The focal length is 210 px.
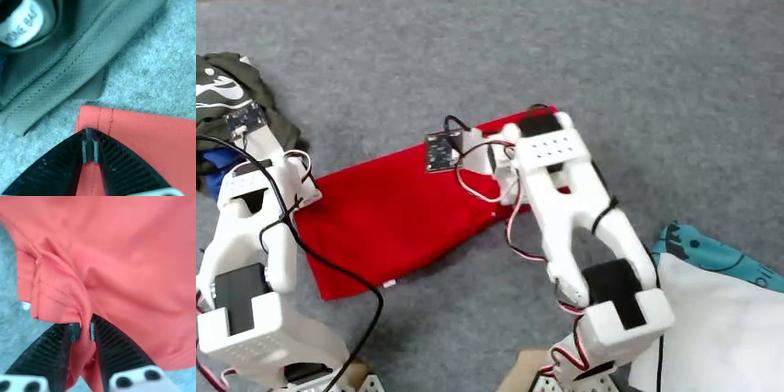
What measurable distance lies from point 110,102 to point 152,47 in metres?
0.039

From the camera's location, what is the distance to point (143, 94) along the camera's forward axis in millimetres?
122

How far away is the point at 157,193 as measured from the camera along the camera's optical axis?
0.076m

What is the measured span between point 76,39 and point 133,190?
6.9 cm

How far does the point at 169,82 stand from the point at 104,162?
0.059 metres

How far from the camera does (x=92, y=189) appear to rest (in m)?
0.124

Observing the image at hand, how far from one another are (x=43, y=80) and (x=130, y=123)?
52 mm

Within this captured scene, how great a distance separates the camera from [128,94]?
121 millimetres

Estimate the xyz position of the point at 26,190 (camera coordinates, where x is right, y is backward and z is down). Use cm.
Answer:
(-2.7, -8.2, 3.5)

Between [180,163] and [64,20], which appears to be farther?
[180,163]

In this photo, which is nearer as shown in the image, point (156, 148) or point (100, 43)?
point (100, 43)

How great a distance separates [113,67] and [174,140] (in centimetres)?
5.4

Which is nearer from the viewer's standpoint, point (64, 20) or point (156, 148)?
point (64, 20)

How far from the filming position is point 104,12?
9.5cm

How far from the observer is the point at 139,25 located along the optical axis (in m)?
0.096

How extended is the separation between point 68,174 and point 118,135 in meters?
0.040

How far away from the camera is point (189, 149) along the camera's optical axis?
0.123 meters

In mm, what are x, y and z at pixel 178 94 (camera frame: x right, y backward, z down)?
(46, -122, -2)

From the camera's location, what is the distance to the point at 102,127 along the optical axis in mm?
120

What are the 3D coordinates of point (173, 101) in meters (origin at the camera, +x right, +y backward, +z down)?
(0.043, -0.123, 0.002)

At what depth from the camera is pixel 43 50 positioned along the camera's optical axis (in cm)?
10.1
